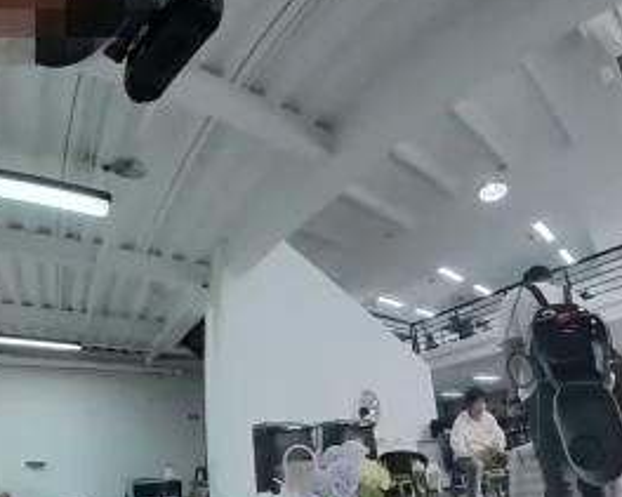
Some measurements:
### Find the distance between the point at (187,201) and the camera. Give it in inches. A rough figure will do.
106in

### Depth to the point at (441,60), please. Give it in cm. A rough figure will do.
163cm

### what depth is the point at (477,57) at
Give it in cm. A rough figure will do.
150cm

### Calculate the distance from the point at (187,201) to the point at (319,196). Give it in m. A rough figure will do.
1.03m

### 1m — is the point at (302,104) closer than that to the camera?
nope

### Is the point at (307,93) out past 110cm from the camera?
yep

